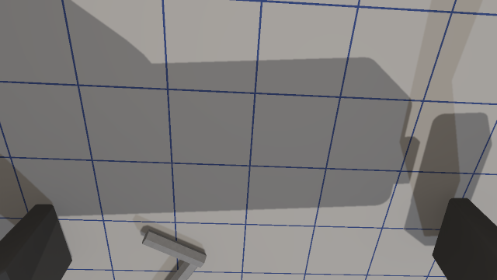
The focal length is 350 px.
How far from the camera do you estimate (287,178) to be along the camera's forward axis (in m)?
0.09

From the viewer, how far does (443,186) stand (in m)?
0.10

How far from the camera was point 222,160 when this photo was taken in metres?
0.09

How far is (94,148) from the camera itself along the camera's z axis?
0.09 metres

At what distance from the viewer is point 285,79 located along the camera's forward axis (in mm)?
80

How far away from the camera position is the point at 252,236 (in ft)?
0.34

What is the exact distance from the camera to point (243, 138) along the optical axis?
0.09 m

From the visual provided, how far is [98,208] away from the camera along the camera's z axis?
9.7 cm
